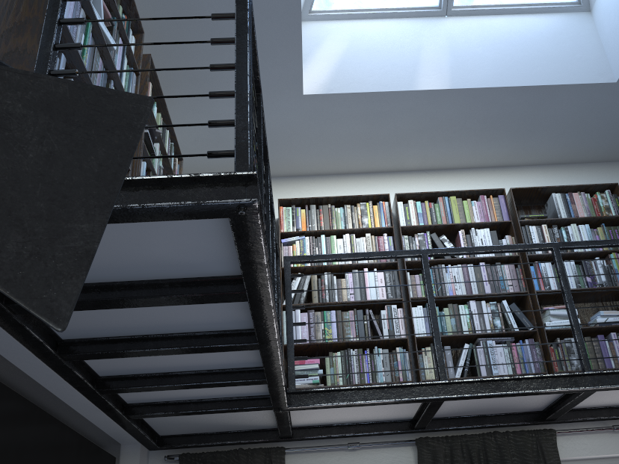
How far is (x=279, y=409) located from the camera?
3.66 meters

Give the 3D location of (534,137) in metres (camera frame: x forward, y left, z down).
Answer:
(5.15, -1.77, -0.74)

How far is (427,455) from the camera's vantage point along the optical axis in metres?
4.36

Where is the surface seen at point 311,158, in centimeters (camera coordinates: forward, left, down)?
(526, -2, -58)

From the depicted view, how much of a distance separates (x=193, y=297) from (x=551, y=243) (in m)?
2.69

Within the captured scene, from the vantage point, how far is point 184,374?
10.5 feet

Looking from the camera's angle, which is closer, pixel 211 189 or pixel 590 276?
pixel 211 189

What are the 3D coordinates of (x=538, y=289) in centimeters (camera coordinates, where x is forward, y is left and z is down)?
(469, -163, 41)

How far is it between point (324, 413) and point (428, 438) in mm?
768

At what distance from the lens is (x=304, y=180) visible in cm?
546

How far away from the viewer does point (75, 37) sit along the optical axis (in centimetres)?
243

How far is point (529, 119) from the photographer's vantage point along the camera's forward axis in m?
4.94

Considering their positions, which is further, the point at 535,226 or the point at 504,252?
the point at 535,226

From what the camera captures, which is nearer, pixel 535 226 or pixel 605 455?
pixel 605 455

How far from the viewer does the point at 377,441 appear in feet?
14.7

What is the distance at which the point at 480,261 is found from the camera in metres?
4.84

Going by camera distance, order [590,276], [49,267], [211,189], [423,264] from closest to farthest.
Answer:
[49,267] < [211,189] < [423,264] < [590,276]

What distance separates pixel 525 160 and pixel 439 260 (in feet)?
4.36

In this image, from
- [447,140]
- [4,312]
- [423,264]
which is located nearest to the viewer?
[4,312]

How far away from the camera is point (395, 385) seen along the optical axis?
12.1ft

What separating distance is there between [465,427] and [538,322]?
35.3 inches

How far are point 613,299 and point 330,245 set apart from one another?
215 centimetres

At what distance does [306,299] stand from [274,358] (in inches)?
77.4
